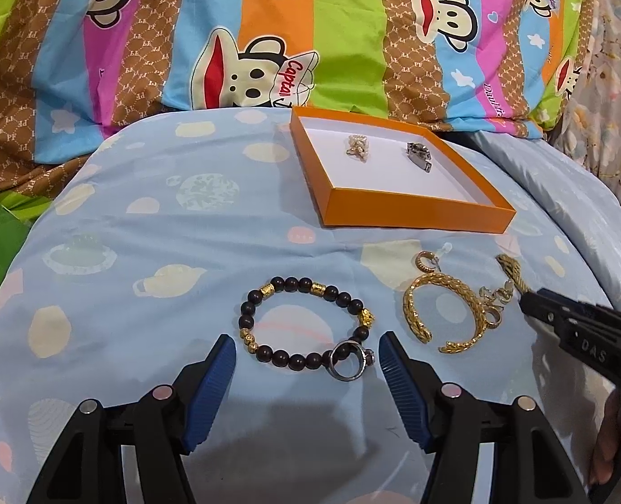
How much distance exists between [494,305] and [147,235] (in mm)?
251

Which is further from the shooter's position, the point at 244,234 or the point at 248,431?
the point at 244,234

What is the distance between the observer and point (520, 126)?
0.538 metres

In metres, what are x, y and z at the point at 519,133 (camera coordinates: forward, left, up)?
(0.533, -0.562, 0.328)

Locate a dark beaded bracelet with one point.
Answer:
[297,282]

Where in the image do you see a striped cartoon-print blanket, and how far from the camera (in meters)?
(261, 40), 0.355 meters

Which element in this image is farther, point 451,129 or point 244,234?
point 451,129

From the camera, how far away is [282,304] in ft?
0.490

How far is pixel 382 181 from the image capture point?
0.267 m

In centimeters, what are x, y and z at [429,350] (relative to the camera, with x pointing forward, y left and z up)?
(14.0, -6.8, -5.5)

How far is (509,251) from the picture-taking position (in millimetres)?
224

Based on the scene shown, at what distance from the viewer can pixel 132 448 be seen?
78 mm

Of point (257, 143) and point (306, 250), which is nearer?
point (306, 250)

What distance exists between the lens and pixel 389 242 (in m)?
0.189

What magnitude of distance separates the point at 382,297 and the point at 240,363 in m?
0.091

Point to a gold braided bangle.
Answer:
(411, 314)

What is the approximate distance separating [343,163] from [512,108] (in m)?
0.616

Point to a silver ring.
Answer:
(366, 359)

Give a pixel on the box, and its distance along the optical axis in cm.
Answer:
(413, 211), 20.1 cm

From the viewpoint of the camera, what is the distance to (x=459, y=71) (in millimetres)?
461

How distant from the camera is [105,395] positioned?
0.297 feet

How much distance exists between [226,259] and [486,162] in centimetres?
49.0
